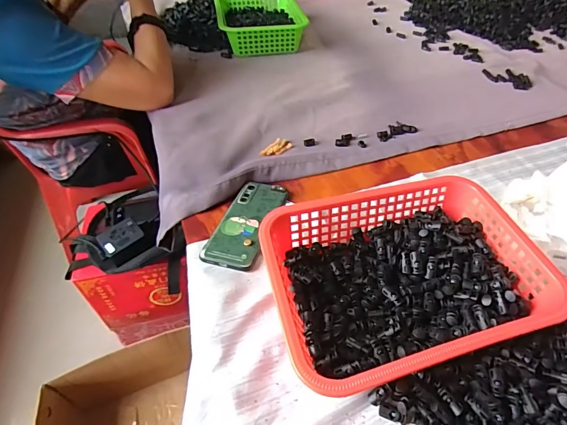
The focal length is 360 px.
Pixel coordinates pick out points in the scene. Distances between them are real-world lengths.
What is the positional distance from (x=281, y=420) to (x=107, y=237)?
0.529 m

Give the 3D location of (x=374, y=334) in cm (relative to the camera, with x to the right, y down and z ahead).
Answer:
(9.7, 12.9, 37.8)

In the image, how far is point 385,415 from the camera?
348 mm

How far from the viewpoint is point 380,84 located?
797 mm

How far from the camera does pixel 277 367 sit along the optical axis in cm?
39.2

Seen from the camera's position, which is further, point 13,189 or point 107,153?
point 13,189

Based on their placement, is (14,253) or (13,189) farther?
(13,189)

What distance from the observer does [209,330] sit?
42.5 centimetres

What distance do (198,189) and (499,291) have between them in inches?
16.48

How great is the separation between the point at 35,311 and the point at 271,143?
2.585 feet

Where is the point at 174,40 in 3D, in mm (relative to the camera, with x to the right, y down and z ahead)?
(-275, -441, 968)

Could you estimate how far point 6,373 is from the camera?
35.63 inches

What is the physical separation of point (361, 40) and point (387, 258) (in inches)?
29.01

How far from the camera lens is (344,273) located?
444 mm

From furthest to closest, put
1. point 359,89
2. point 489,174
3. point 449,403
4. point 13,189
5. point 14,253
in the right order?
1. point 13,189
2. point 14,253
3. point 359,89
4. point 489,174
5. point 449,403

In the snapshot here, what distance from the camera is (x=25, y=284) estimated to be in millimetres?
1045

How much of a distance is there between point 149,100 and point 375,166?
1.418 feet

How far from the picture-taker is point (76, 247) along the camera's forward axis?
0.784m

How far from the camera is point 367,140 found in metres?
0.661

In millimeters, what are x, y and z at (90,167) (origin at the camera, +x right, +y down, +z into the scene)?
(-408, -96, 827)

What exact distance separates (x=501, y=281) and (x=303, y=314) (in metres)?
0.226

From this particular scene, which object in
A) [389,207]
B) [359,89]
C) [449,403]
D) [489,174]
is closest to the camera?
[449,403]

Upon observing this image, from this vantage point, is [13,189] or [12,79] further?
[13,189]
